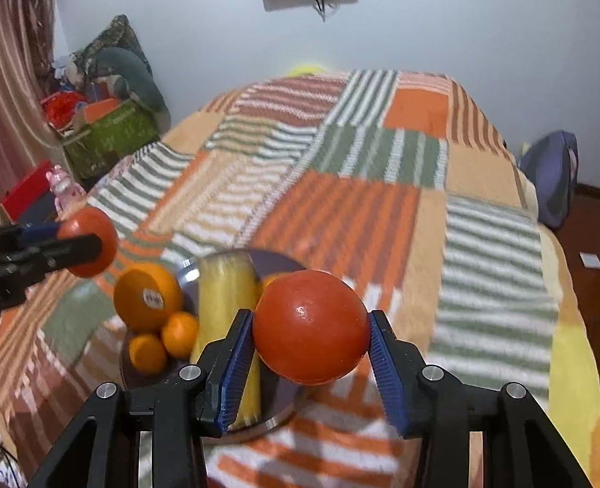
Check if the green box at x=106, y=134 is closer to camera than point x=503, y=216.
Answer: No.
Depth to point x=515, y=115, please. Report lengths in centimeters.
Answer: 100.2cm.
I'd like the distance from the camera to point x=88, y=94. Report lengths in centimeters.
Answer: 114.1cm.
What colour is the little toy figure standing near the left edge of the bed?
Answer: pink
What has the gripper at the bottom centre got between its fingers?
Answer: a round, red-orange object like a tomato
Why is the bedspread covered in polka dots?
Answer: It isn't polka-dotted; it has a patchwork pattern with lots of stripes.
